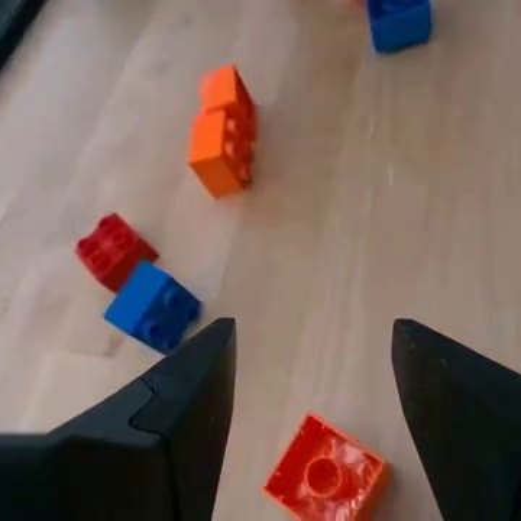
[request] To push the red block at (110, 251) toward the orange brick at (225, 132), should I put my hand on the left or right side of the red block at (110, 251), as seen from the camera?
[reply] left
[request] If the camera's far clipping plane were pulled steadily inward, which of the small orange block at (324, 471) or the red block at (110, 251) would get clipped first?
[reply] the red block
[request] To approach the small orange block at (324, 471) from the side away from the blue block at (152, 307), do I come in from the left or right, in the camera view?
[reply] right
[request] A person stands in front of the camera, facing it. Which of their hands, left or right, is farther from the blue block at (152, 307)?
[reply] left
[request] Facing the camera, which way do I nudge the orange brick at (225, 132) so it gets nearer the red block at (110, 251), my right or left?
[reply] right
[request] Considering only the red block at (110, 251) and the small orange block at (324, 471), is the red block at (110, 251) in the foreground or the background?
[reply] the background
